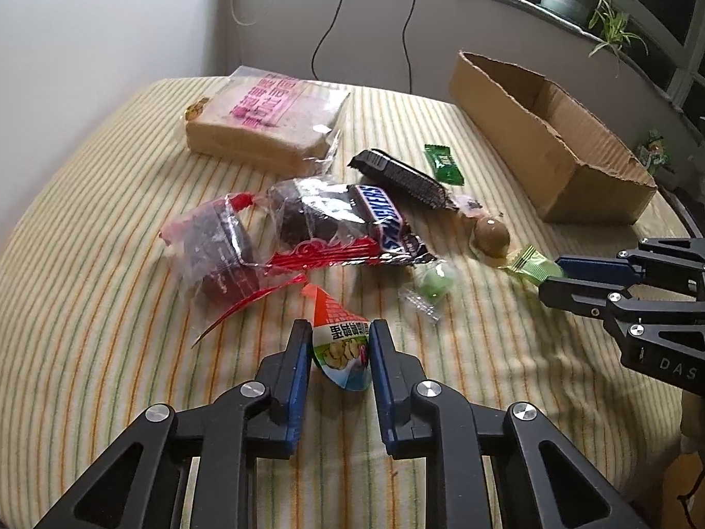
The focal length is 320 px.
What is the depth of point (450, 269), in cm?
16.3
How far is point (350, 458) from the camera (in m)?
0.11
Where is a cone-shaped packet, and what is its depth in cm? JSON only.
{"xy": [339, 347], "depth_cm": 10.3}
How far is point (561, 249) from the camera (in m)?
0.21
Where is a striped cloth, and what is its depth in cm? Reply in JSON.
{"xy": [88, 318], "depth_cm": 12.5}
